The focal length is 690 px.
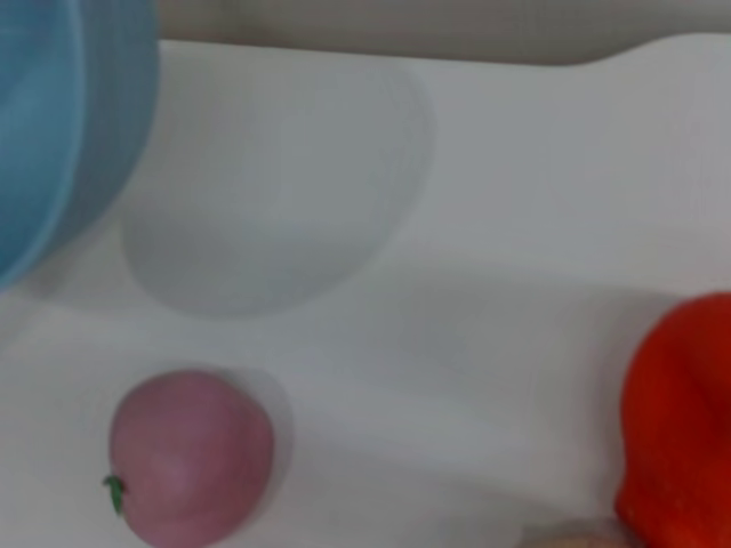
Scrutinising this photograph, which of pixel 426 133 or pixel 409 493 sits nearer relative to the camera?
pixel 409 493

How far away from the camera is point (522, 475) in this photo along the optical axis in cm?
25.2

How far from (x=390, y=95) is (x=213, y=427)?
0.608 feet

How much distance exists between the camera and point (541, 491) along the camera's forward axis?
0.248 m

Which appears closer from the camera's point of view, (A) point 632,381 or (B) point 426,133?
(A) point 632,381

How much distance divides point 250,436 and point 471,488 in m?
0.083

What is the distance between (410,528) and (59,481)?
154mm

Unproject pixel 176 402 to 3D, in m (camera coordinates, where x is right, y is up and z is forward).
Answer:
(-0.071, -0.046, 0.250)

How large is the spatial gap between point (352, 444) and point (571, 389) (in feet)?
0.285

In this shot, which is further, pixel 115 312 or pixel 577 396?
pixel 115 312

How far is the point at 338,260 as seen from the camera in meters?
0.311

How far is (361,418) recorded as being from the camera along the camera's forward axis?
0.277 meters

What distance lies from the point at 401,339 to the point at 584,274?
0.257ft

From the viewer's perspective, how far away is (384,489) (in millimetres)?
262

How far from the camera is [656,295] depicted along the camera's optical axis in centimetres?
26.8

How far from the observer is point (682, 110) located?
0.300 metres

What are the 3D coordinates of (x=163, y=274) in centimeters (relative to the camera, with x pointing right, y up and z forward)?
(-10.0, 0.1, 33.2)

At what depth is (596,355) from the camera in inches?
10.41

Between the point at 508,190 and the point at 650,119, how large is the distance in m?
0.067

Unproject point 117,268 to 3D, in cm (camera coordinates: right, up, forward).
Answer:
(-12.5, 0.3, 34.1)

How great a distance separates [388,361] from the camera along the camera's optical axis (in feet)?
0.932
